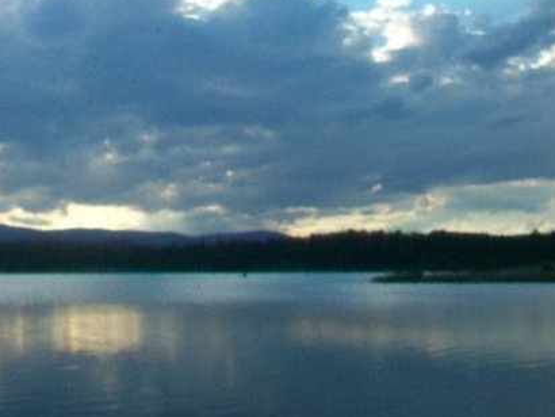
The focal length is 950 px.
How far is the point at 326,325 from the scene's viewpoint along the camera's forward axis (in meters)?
44.9

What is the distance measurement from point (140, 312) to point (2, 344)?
75.7 ft

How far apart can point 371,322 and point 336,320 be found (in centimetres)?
249

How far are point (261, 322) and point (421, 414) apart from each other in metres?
27.6

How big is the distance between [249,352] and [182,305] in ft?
118

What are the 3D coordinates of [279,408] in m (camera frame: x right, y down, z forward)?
(0.05, 4.28, 20.11)

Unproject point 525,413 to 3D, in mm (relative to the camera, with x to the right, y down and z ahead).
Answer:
(5098, 4229, 19650)

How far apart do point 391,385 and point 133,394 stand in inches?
258

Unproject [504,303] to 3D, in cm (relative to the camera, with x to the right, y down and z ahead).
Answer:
(1566, 667, 6657)

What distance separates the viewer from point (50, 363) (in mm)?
28671

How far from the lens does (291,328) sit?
4316cm

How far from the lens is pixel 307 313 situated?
5558 centimetres

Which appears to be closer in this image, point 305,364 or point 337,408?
point 337,408

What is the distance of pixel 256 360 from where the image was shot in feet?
96.1

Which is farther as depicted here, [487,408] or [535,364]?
[535,364]

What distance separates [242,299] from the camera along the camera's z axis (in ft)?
249

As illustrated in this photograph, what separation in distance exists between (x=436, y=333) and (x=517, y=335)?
3.23 meters

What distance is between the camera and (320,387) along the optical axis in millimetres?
23417

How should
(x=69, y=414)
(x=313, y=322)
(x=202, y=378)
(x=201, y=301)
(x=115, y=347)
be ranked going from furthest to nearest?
(x=201, y=301) → (x=313, y=322) → (x=115, y=347) → (x=202, y=378) → (x=69, y=414)

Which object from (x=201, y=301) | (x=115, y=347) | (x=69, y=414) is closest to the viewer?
(x=69, y=414)

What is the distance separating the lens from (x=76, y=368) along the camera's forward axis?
27.1 m

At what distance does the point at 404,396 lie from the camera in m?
22.1

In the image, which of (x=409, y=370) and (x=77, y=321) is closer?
(x=409, y=370)
